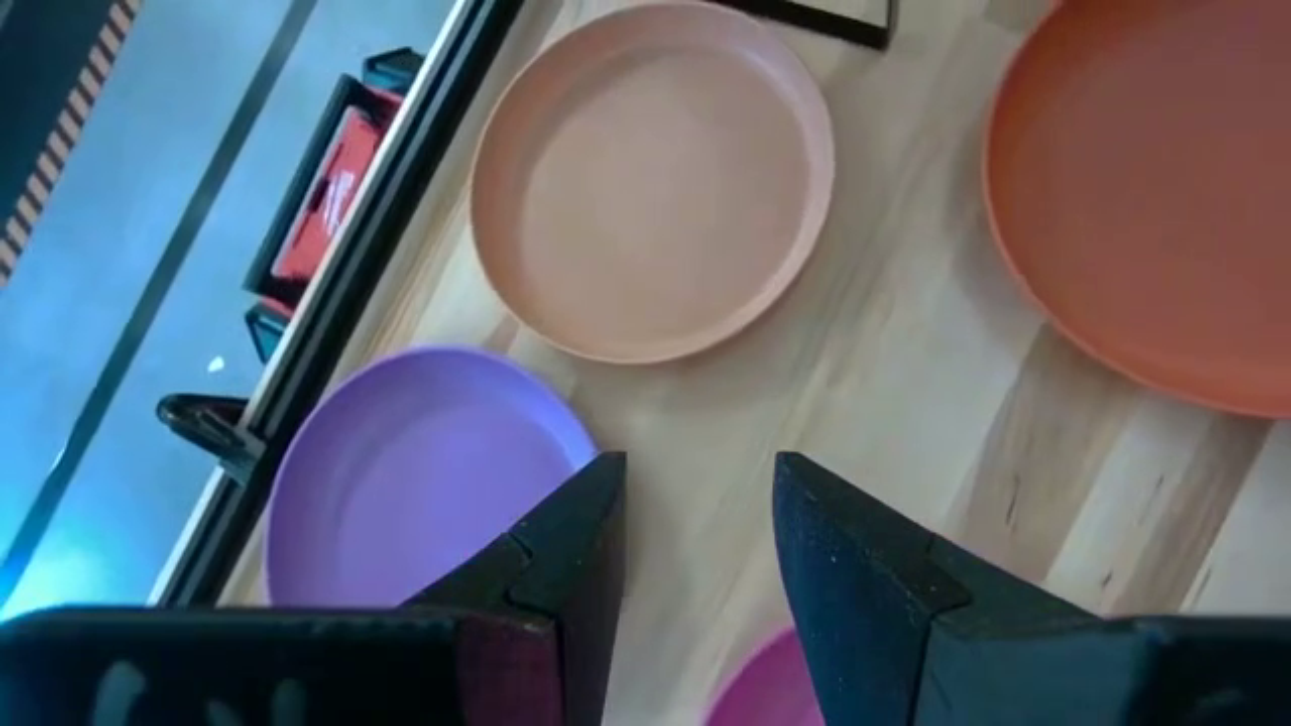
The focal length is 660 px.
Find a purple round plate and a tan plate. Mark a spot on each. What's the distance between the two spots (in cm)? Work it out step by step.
Purple round plate: at (440, 442), depth ≈ 34.5 cm
Tan plate: at (652, 188), depth ≈ 33.9 cm
Difference in the image plane ≈ 17.3 cm
Depth difference = 34.5 - 33.9 = 0.6 cm
Distance = sqrt(difference in the image plane^2 + depth difference^2) = sqrt(17.3^2 + 0.6^2) = 17.3 cm
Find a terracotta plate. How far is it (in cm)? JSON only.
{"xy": [1140, 128], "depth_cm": 27.3}
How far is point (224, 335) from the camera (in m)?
1.571
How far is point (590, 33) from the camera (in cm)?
34.4
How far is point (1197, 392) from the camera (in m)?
0.237
